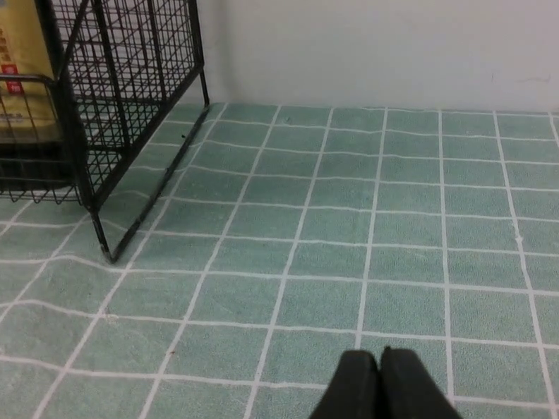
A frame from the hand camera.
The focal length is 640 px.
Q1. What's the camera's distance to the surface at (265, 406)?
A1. 30.2 cm

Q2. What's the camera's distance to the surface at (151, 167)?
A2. 50.1 cm

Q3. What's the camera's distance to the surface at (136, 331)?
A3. 35.4 cm

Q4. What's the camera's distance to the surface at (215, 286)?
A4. 38.0 cm

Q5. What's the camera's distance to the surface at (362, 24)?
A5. 52.9 cm

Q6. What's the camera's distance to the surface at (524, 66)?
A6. 52.4 cm

